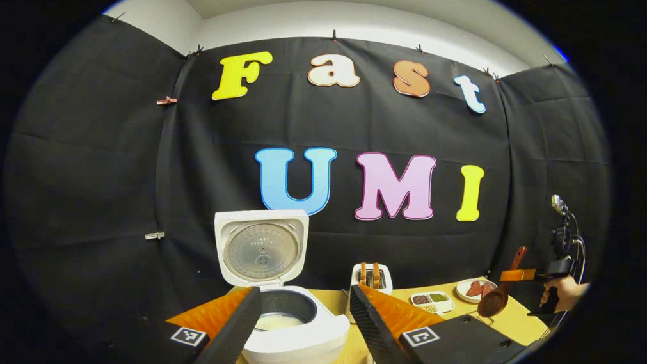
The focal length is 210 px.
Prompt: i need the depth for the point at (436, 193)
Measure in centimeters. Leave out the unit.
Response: 81.1

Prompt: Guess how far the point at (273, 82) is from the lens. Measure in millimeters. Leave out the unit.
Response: 834

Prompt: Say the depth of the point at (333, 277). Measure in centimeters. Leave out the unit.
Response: 81.2

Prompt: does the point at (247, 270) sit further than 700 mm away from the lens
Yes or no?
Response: no

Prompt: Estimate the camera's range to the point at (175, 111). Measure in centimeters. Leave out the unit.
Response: 77.9

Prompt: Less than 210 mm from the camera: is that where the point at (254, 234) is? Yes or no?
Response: no

